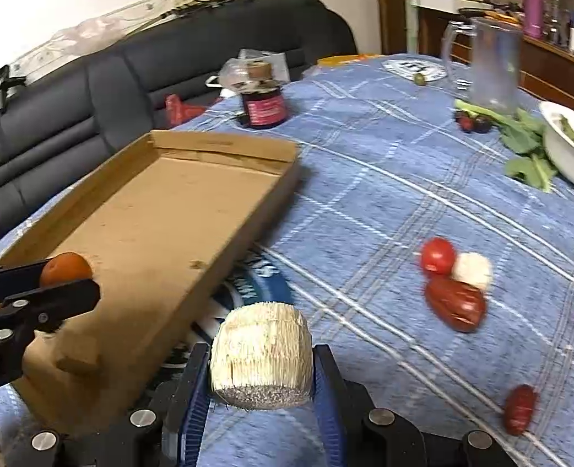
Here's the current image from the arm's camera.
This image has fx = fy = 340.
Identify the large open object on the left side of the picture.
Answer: It is a shallow brown box or tray that looks like cardboard.
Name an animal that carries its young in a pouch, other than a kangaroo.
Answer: A koala carries its young in a pouch.
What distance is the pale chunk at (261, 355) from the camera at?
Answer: Along the camera's viewing axis, the pale chunk at (261, 355) is 97 millimetres out.
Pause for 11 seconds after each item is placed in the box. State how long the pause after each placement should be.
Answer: 11 seconds
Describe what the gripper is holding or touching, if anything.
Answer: It is holding a pale, cream-coloured chunk with a rounded shape between its black fingers.
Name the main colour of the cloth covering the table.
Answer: The cloth is mainly blue.
